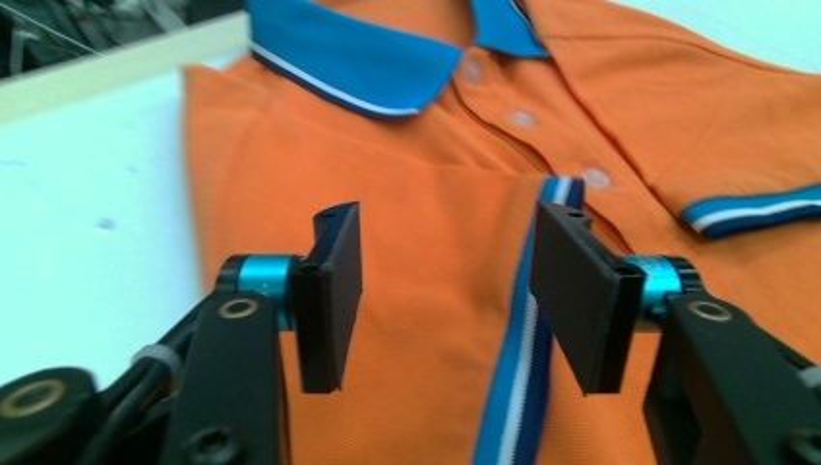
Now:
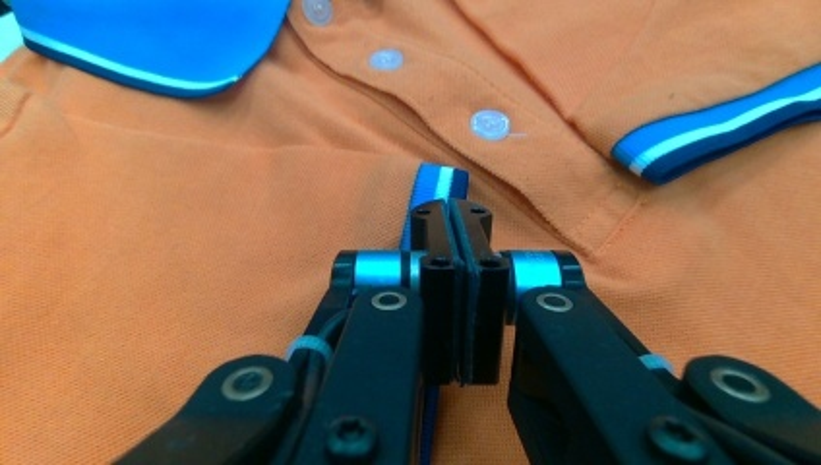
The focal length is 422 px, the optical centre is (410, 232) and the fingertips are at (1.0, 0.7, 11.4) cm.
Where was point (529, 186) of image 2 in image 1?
[622, 225]
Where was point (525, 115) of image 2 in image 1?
[620, 177]
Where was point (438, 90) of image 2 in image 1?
[561, 148]
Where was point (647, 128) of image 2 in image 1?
[708, 202]
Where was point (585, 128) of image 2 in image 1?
[662, 194]
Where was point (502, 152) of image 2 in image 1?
[604, 198]
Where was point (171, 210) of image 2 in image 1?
[365, 193]
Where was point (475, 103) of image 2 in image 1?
[586, 162]
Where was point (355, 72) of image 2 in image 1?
[499, 123]
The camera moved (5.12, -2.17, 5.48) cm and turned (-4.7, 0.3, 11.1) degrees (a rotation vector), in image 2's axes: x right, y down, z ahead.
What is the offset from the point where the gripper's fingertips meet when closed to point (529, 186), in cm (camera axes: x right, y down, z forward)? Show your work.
In image 1: (622, 225)
Lens distortion: small
Without the rotation = (622, 225) rotated by (4.7, -0.3, -11.1) degrees = (612, 150)
Parallax in x = 612 − 529 = 83 px
Pixels from centre = 612 − 410 = 202 px
Depth = (focal length × move right − pixels from centre × move ahead) ÷ parallax = (422 × 5.12 − 202 × 5.48) ÷ 83 = (2160.64 − 1106.96) ÷ 83 = 1053.68 ÷ 83 = 12.7 cm
Right of the camera = (x − centre x) × depth ÷ focal length = (529 − 410) × 12.7 ÷ 422 = 3.6 cm
Down from the camera = (y − centre y) × depth ÷ focal length = (186 − 232) × 12.7 ÷ 422 = -1.4 cm
From the fingertips = (right, down, depth) − fingertips = (3.6, -1.4, 12.7) − (1.0, 0.7, 11.4) = (2.6, -2.1, 1.3) cm
Between the fingers? no
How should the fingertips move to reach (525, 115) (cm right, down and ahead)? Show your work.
In image 1: (620, 177)
Lens distortion: small
Without the rotation = (620, 177) rotated by (4.7, -0.3, -11.1) degrees = (603, 102)
Parallax in x = 603 − 525 = 78 px
Pixels from centre = 603 − 410 = 193 px
Depth = (focal length × move right − pixels from centre × move ahead) ÷ parallax = (422 × 5.12 − 193 × 5.48) ÷ 78 = (2160.64 − 1057.64) ÷ 78 = 1103 ÷ 78 = 14.1 cm
Right of the camera = (x − centre x) × depth ÷ focal length = (525 − 410) × 14.1 ÷ 422 = 3.8 cm
Down from the camera = (y − centre y) × depth ÷ focal length = (115 − 232) × 14.1 ÷ 422 = -3.9 cm
From the fingertips = (right, down, depth) − fingertips = (3.8, -3.9, 14.1) − (1.0, 0.7, 11.4) = (2.8, -4.6, 2.7) cm
Between the fingers? no
